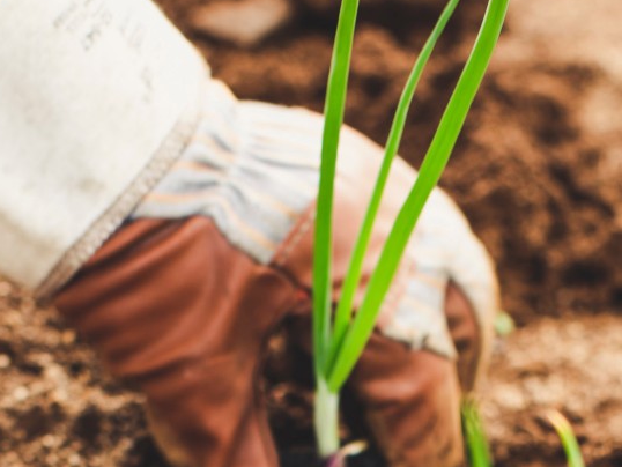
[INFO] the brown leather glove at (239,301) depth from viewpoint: 55 centimetres
